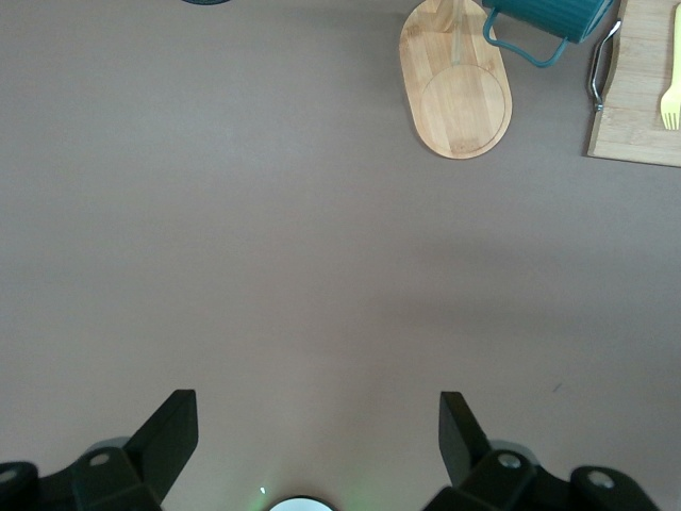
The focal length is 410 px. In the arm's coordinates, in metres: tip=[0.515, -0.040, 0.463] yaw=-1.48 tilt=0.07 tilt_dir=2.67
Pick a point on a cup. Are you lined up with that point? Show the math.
Cup: pixel (570, 20)
Spot straight below the gripper: (348, 256)
Gap right in the picture ~ 0.198 m
Gap up in the picture ~ 0.232 m
Picture right, in the arm's axes = (cos(yaw), sin(yaw)) = (cos(-1.48), sin(-1.48)) = (0.091, -0.996)
Picture up, in the arm's axes = (-sin(yaw), cos(yaw)) = (0.996, 0.091)
Move = gap right * picture right + gap up * picture up = 0.198 * (0.091, -0.996) + 0.232 * (0.996, 0.091) = (0.249, -0.176) m
New position = tip + move = (0.515, -0.040) + (0.249, -0.176) = (0.764, -0.216) m
Distance to move = sqrt(0.249**2 + (-0.176)**2) = 0.305 m
Lined up (within 0.02 m)? 0.305 >= 0.02, so no
